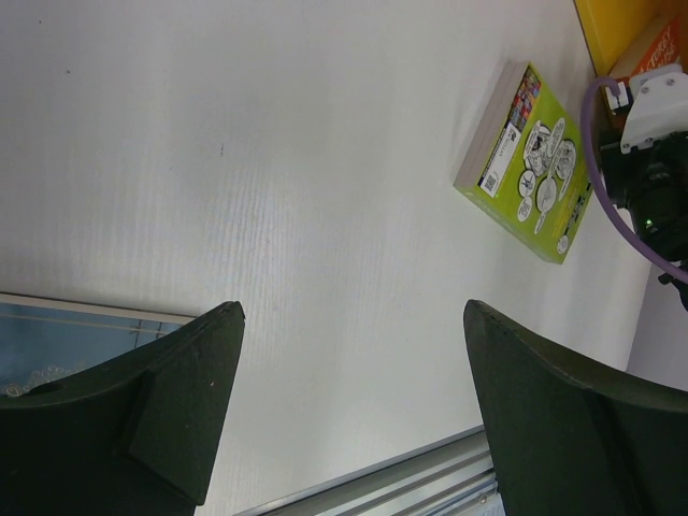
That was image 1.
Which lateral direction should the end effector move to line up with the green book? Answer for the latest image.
right

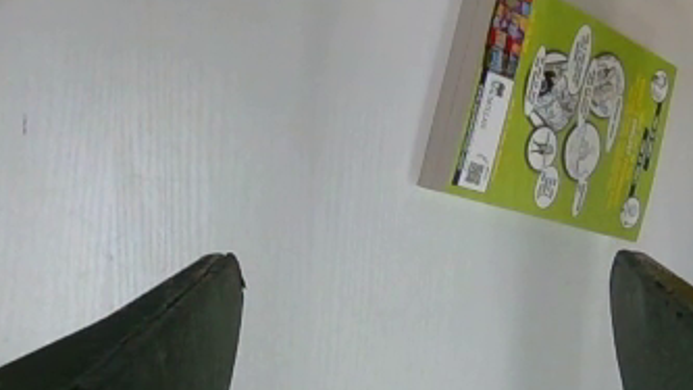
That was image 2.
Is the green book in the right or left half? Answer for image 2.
right

